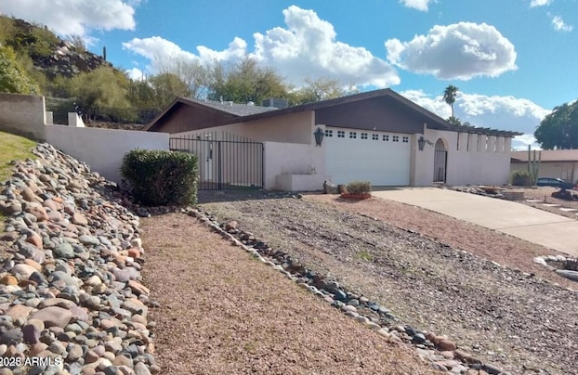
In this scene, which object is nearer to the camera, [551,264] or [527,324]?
[527,324]

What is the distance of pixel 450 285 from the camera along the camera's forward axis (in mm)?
6063

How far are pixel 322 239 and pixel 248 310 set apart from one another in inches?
145

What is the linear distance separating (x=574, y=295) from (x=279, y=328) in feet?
18.2

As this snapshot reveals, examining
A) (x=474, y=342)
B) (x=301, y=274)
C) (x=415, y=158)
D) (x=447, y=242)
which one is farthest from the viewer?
(x=415, y=158)

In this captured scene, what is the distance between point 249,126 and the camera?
56.8 feet

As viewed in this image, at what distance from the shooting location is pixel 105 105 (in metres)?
30.7

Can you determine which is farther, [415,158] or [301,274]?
[415,158]

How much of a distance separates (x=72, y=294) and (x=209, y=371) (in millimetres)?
1422

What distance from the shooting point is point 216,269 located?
204 inches

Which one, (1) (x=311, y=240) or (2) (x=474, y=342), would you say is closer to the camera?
(2) (x=474, y=342)

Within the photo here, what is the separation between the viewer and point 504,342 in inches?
176

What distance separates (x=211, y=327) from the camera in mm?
3630

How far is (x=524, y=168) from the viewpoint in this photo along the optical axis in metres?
36.9

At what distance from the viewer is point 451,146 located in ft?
66.4

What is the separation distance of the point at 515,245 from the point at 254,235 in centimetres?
630

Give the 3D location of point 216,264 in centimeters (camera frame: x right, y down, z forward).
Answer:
(-104, 110, 539)

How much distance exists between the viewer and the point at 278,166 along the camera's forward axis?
44.1 feet

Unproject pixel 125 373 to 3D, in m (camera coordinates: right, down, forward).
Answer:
(-1.16, 1.33, 2.69)

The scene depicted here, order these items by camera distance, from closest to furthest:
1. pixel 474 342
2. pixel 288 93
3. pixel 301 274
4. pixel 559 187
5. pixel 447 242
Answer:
pixel 474 342
pixel 301 274
pixel 447 242
pixel 559 187
pixel 288 93

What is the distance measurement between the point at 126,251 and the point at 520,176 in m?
24.6

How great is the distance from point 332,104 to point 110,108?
23142mm

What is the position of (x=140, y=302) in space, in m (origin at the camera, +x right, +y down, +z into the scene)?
(-1.55, 1.20, 3.95)
